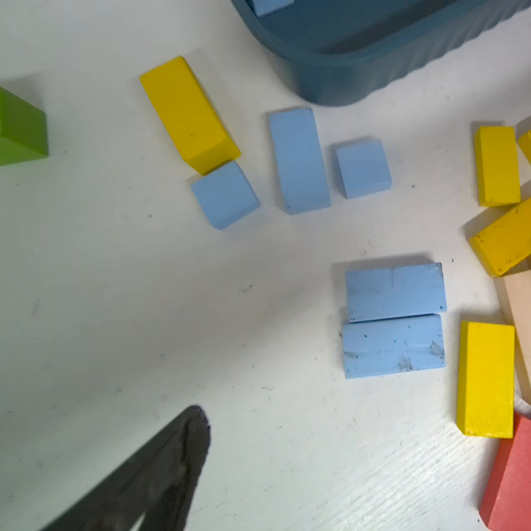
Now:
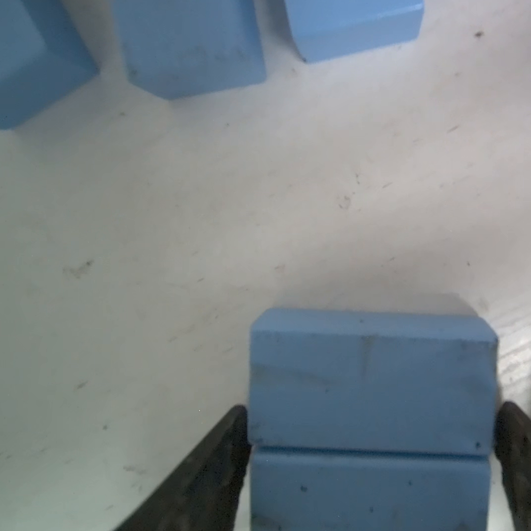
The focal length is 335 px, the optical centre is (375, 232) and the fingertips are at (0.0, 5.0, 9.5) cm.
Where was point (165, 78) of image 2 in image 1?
[297, 207]
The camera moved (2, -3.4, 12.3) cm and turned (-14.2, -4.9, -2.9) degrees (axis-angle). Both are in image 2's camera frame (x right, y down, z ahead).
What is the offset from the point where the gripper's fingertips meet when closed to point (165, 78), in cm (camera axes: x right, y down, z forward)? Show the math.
In image 1: (297, 207)
Lens distortion: small
With the camera's turn undone = (297, 207) rotated by (14.2, 4.9, 2.9) degrees = (327, 118)
Shift in x = 327 - 165 = 162 px
Pixels from centre = 327 - 375 = -48 px
Depth = (focal length * move right - pixels from centre * move ahead) / shift = (335 * 2 - (-48) * 12.3) / 162 = (670 - (-590.4)) / 162 = 1260.4 / 162 = 7.8 cm
Right of the camera: about -4.9 cm
Down from the camera: about -3.4 cm
From the fingertips = (right, down, depth) - fingertips = (-4.9, -3.4, 7.8) - (0.0, 5.0, 9.5) = (-4.9, -8.4, -1.7) cm
Is that point where the fingertips would close? no
